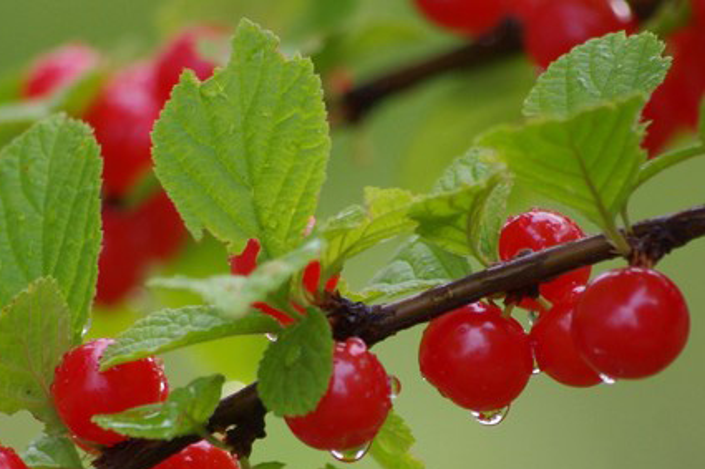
<question>Looking at the green leaf at pixel [246, 146], how wide is it? Tell me briefly.</question>
<answer>About 19 millimetres.</answer>
<question>Could you tell me the width of the ripe cherry at pixel [631, 323]? Tell me briefly.</question>
<answer>12 millimetres</answer>
